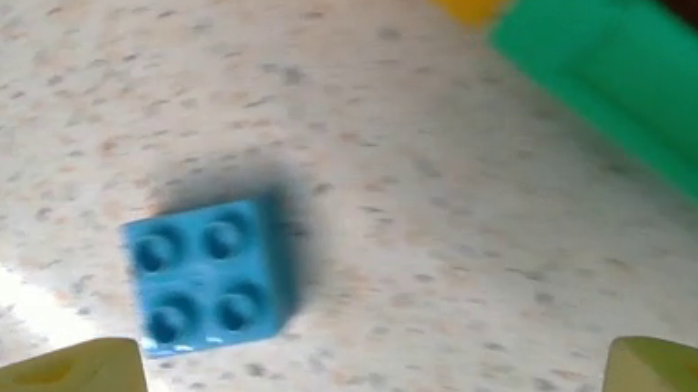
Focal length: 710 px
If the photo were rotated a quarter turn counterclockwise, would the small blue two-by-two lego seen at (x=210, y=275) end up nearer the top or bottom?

bottom

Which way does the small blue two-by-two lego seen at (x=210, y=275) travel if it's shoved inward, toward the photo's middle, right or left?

right

